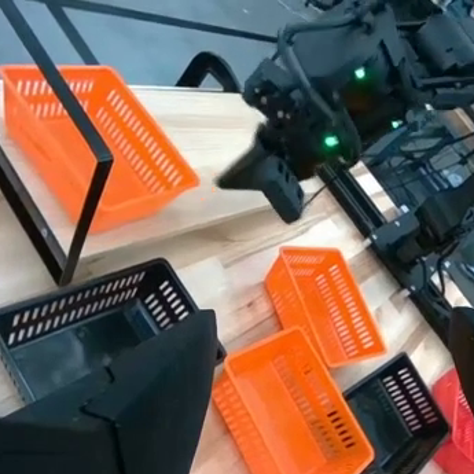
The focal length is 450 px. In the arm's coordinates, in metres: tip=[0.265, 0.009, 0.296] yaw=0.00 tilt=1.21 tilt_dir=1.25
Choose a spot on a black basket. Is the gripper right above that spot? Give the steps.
Black basket: pixel (61, 331)
Going straight down, the gripper lands: below the picture
Error right in the picture ~ -0.014 m
Error up in the picture ~ 0.141 m
Picture right, in the arm's axes = (cos(yaw), sin(yaw)) = (cos(0.00), sin(0.00)) = (1.000, 0.000)
Picture up, in the arm's axes = (-sin(yaw), cos(yaw)) = (0.000, 1.000)
Move = error right * picture right + error up * picture up = -0.014 * (1.000, 0.000) + 0.141 * (0.000, 1.000) = (-0.014, 0.141) m
Goal = tip + move = (0.265, 0.009) + (-0.014, 0.141) = (0.251, 0.150) m
Distance to move = sqrt((-0.014)**2 + 0.141**2) = 0.142 m
Lined up (within 0.02 m)? 0.142 >= 0.02, so no
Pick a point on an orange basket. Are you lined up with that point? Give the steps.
Orange basket: pixel (302, 441)
Going straight down, the gripper lands: below the picture
Error right in the picture ~ 0.248 m
Error up in the picture ~ 0.109 m
Picture right, in the arm's axes = (cos(yaw), sin(yaw)) = (cos(0.00), sin(0.00)) = (1.000, 0.000)
Picture up, in the arm's axes = (-sin(yaw), cos(yaw)) = (0.000, 1.000)
Move = error right * picture right + error up * picture up = 0.248 * (1.000, 0.000) + 0.109 * (0.000, 1.000) = (0.248, 0.109) m
Goal = tip + move = (0.265, 0.009) + (0.248, 0.109) = (0.513, 0.118) m
Distance to move = sqrt(0.248**2 + 0.109**2) = 0.271 m
Lined up (within 0.02 m)? 0.271 >= 0.02, so no
